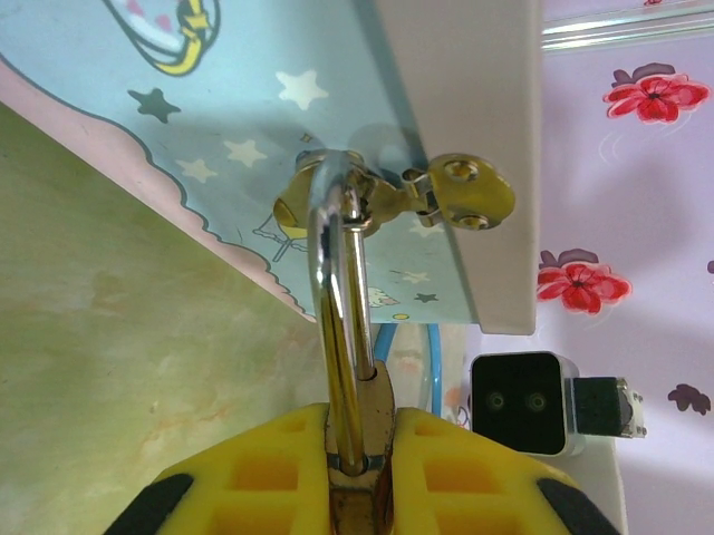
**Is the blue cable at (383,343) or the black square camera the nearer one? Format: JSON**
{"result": "black square camera"}

